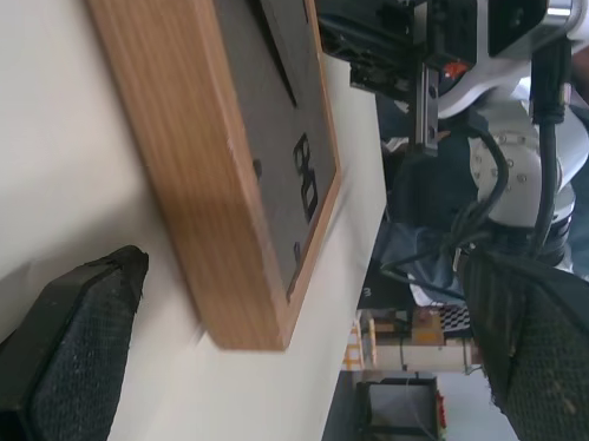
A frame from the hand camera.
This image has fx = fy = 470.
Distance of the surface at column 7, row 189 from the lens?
Approximately 7.4 cm.

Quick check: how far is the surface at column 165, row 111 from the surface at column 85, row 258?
Approximately 3.4 cm.

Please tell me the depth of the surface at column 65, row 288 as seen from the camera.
Approximately 6.9 cm.

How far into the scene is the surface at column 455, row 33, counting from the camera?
Approximately 21.5 cm.

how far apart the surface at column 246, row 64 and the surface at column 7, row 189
Approximately 5.6 cm.

